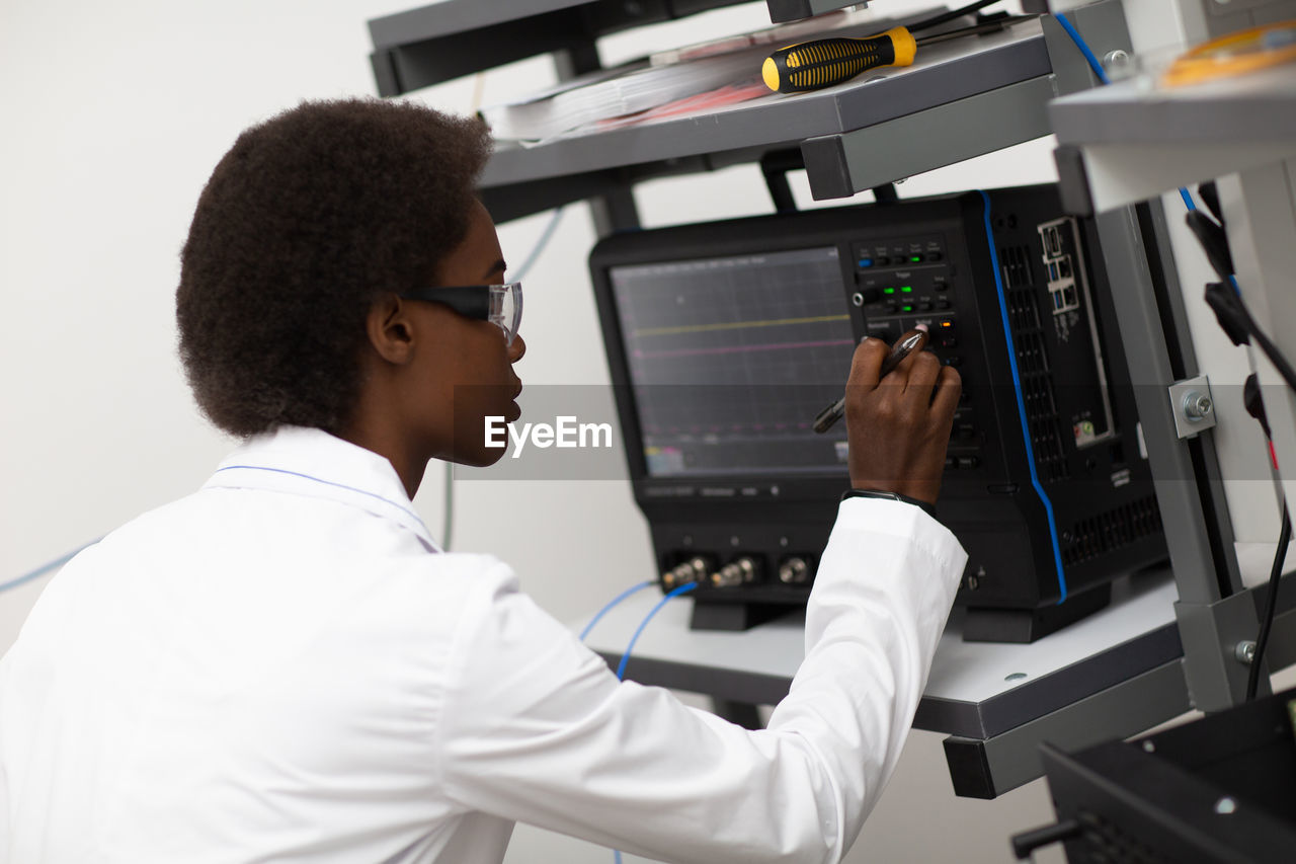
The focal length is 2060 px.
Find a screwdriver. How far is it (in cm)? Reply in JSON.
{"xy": [855, 55], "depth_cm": 142.8}
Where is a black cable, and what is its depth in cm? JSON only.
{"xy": [1271, 604], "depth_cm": 141.2}
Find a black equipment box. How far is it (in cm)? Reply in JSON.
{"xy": [792, 351], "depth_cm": 160.9}
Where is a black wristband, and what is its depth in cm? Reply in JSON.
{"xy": [889, 497], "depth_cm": 141.2}
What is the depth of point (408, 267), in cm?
131.5
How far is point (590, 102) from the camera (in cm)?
158.9
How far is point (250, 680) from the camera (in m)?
1.20
